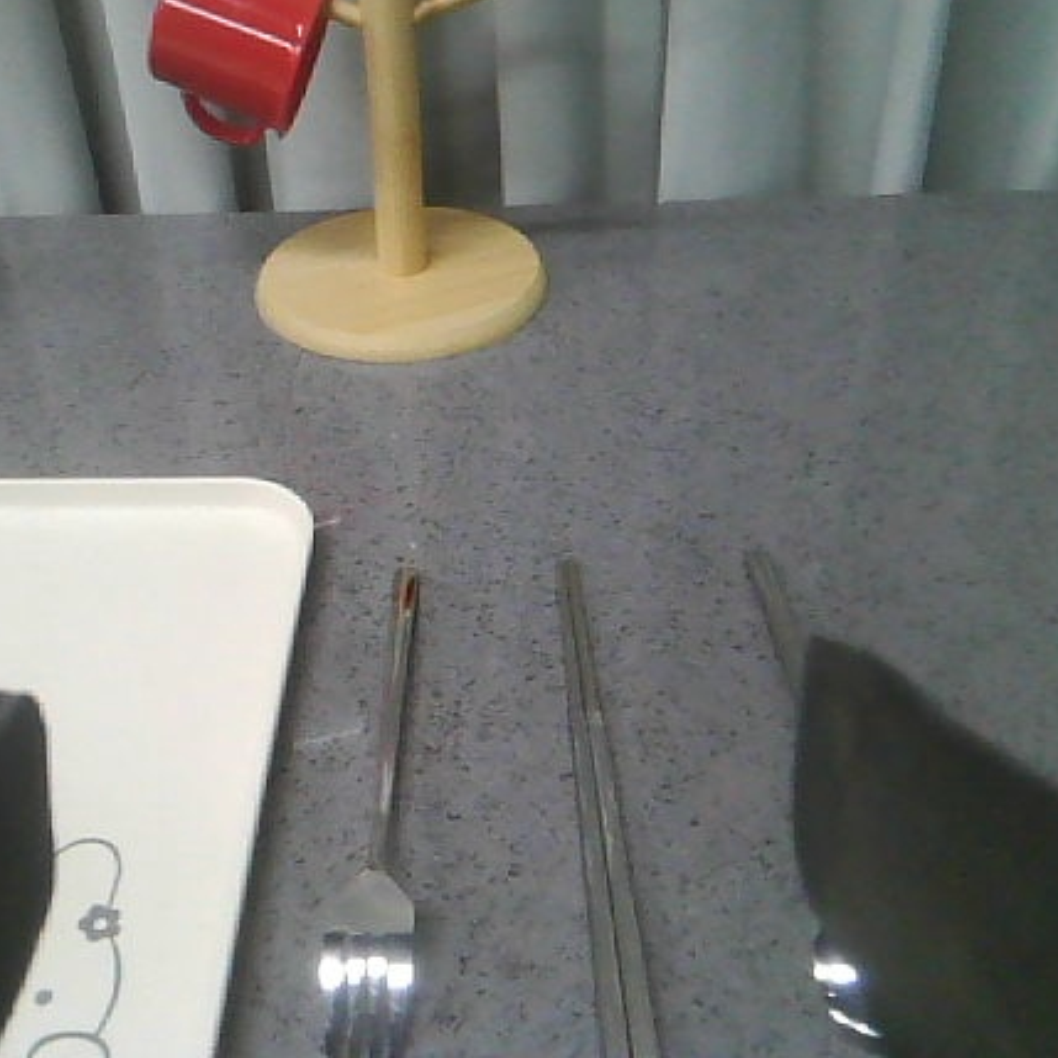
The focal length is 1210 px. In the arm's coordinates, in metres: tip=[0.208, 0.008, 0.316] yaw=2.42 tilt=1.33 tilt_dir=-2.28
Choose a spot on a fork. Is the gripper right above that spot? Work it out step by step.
Fork: at (368, 940)
Going straight down, the gripper lands: below the image
Offset right in the image: about -0.034 m
Offset up in the image: about 0.117 m
Image right, in the arm's axes = (cos(yaw), sin(yaw)) = (cos(2.42), sin(2.42)) = (-0.751, 0.661)
Image up, in the arm's axes = (-sin(yaw), cos(yaw)) = (-0.661, -0.751)
Move = offset right * image right + offset up * image up = -0.034 * (-0.751, 0.661) + 0.117 * (-0.661, -0.751) = (-0.052, -0.110) m
Target = tip + move = (0.208, 0.008) + (-0.052, -0.110) = (0.156, -0.102) m
Length of the move = sqrt((-0.052)^2 + (-0.110)^2) = 0.122 m
Lined up (within 0.02 m)? 0.122 >= 0.02, so no
